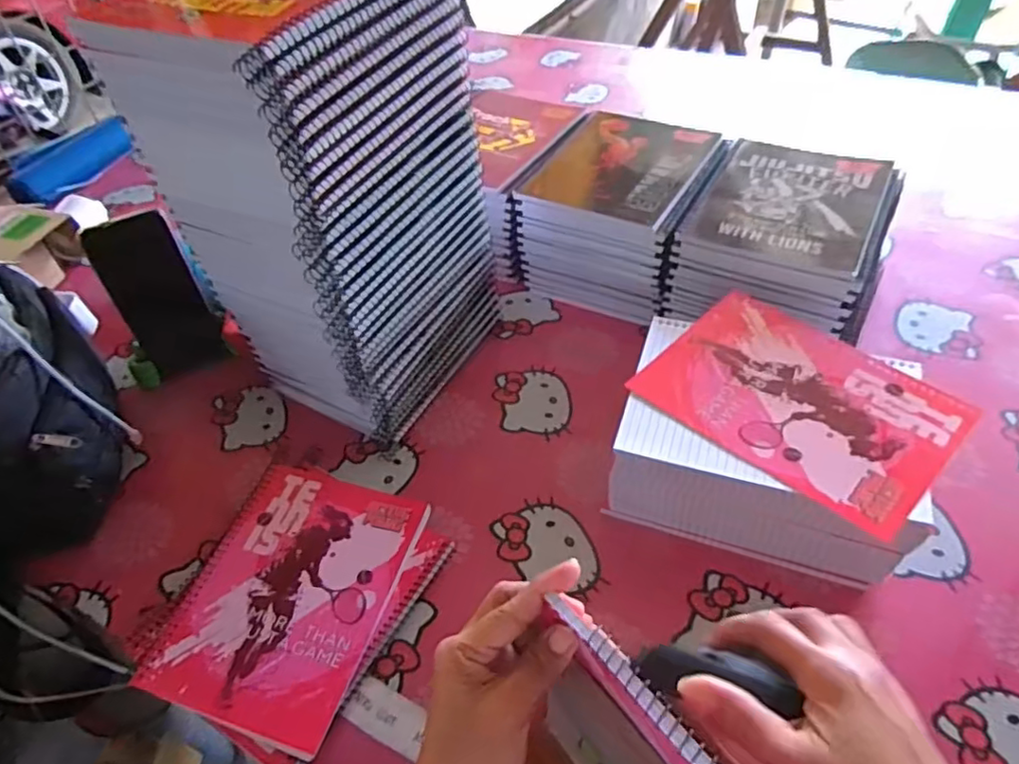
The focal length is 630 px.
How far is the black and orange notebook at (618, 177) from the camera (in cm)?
65.1
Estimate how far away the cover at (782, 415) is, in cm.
45.9
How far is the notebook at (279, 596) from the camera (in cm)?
47.5
